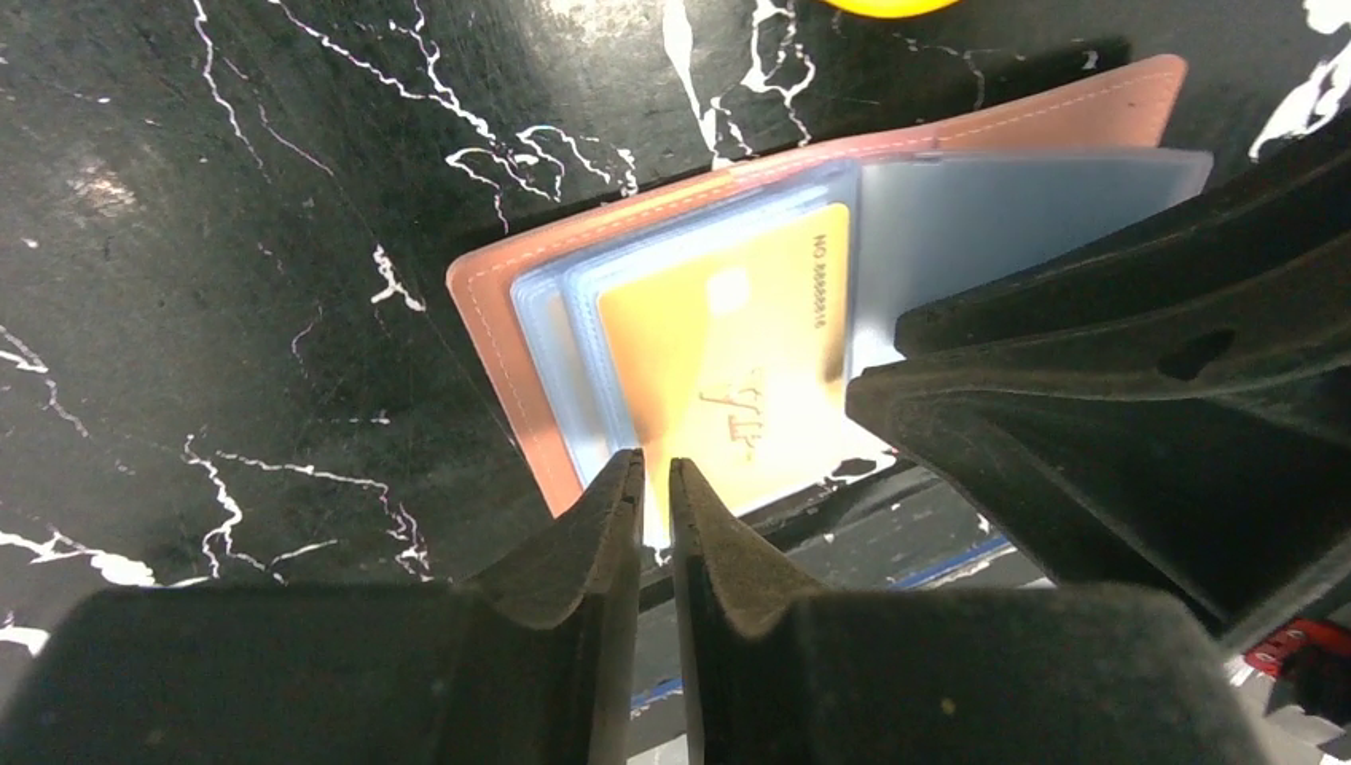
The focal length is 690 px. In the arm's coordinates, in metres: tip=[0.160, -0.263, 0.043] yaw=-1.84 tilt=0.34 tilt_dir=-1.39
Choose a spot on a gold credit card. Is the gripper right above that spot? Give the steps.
Gold credit card: at (735, 367)
Going straight down, the gripper lands at: (634, 428)
Error right in the image ≈ 0.024 m
Error up in the image ≈ 0.012 m
Image right, in the arm's axes = (cos(yaw), sin(yaw)) = (cos(-1.84), sin(-1.84)) = (-0.266, -0.964)
Image up, in the arm's axes = (-sin(yaw), cos(yaw)) = (0.964, -0.266)
Move = error right · image right + error up · image up = 0.024 · (-0.266, -0.964) + 0.012 · (0.964, -0.266) = (0.005, -0.026) m
Goal = tip + move = (0.160, -0.263) + (0.005, -0.026) = (0.165, -0.289) m
Length of the move = √(0.005² + (-0.026)²) = 0.026 m
Lined up (within 0.02 m)? 0.026 ≥ 0.02, so no
